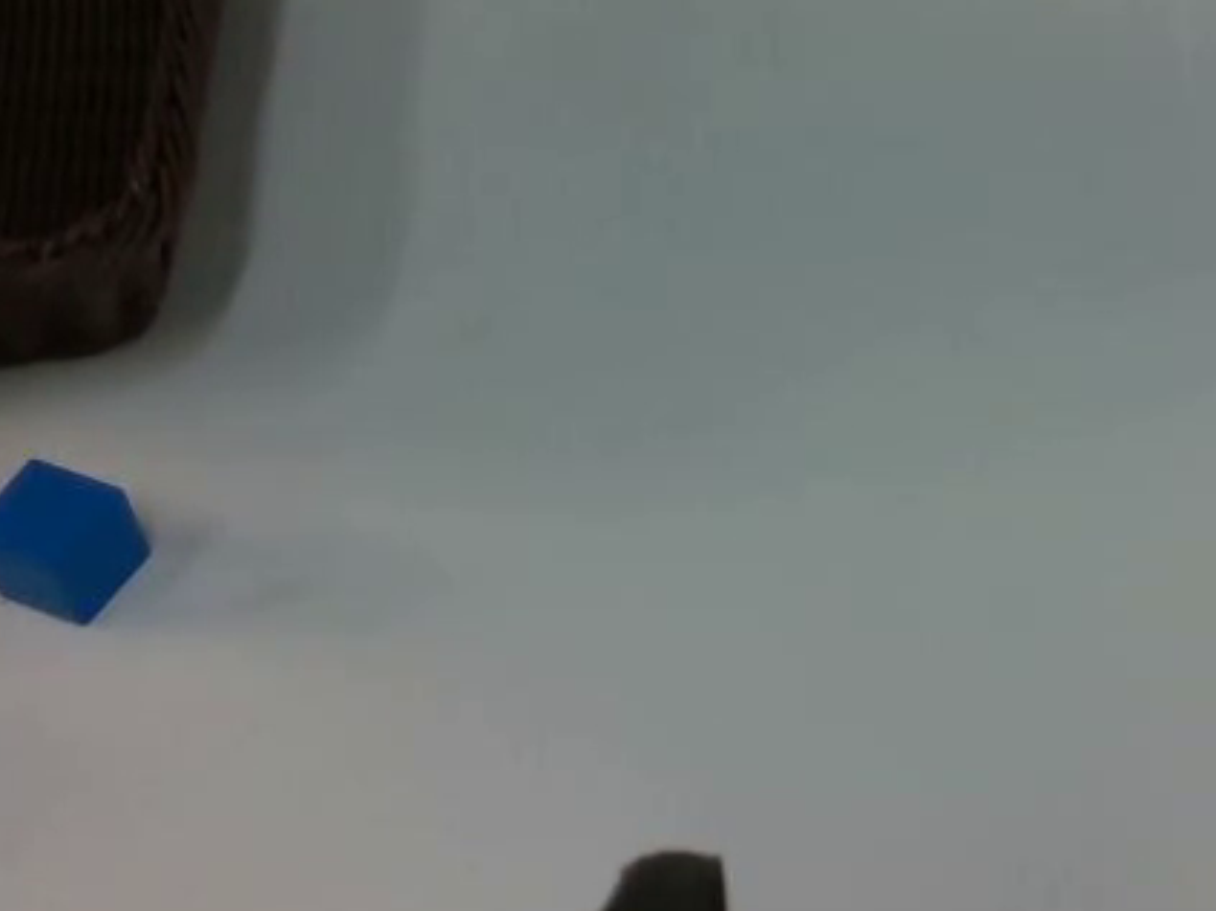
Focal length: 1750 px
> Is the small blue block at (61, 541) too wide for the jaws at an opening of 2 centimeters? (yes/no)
Yes
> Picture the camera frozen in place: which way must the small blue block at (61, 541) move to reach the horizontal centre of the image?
right
